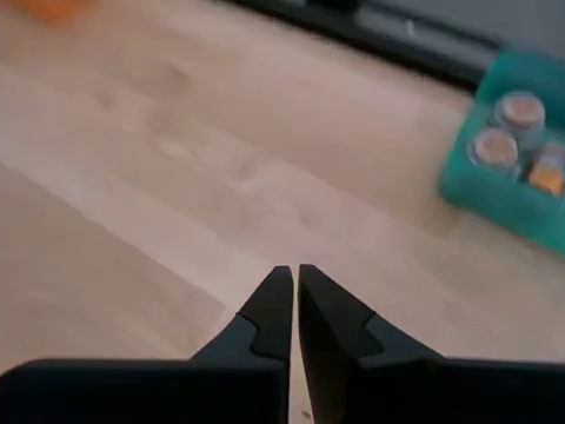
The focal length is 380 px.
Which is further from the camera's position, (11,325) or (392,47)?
(392,47)

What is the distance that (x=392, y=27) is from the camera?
424mm

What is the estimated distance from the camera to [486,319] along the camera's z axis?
30.1 centimetres

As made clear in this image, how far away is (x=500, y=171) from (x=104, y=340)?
33.5 cm

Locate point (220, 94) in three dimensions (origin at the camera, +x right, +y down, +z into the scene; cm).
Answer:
(-6.6, -12.4, 39.9)

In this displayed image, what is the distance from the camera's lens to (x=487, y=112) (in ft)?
1.071

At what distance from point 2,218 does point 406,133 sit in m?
0.394

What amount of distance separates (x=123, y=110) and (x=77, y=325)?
0.222 m

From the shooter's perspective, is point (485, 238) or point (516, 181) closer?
point (516, 181)

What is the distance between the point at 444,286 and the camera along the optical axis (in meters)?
0.312

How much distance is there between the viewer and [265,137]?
376 millimetres

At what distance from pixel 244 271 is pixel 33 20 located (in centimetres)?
42.8

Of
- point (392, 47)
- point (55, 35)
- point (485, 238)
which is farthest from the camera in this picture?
point (55, 35)

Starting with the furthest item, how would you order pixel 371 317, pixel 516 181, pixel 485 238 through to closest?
1. pixel 485 238
2. pixel 516 181
3. pixel 371 317

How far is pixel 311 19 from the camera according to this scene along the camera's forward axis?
0.426 meters

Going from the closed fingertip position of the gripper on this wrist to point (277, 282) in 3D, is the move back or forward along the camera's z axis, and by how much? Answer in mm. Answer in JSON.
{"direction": "back", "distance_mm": 18}

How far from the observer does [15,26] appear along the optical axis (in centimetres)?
45.4

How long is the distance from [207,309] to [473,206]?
0.773 feet

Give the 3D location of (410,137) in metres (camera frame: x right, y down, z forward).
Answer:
(0.121, -0.071, 0.372)

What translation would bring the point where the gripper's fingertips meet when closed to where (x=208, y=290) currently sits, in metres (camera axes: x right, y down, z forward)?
(-0.064, 0.046, 0.203)

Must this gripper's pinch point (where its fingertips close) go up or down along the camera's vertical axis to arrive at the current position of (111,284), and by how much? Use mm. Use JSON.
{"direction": "down", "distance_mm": 43}

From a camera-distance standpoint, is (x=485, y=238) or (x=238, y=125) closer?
(x=485, y=238)

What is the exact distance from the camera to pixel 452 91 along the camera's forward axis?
0.394 meters

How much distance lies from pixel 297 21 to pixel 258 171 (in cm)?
19.5

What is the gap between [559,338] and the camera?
29.4 cm

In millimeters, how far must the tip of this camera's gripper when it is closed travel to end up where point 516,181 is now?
240

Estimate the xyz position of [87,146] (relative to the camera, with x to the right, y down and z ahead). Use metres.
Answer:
(-0.199, -0.067, 0.375)
